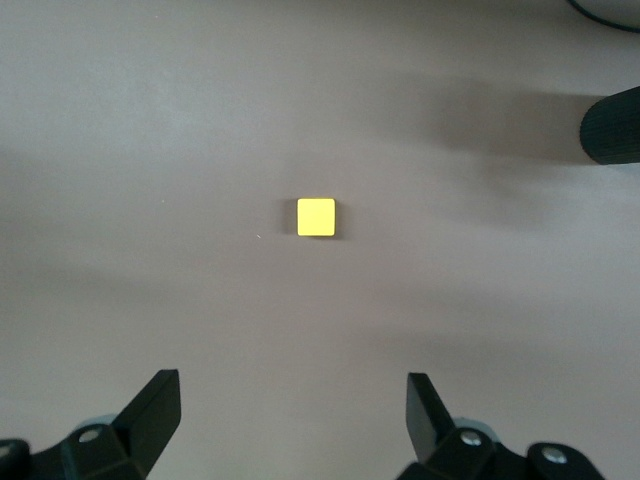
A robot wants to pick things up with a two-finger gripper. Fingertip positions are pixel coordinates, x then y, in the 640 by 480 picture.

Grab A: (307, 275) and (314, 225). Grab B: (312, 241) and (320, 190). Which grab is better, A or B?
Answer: B

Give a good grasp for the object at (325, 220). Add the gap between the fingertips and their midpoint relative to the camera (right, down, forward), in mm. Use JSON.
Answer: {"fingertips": [[293, 216], [340, 216]], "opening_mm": 67, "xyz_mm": [-8, -36, 543]}

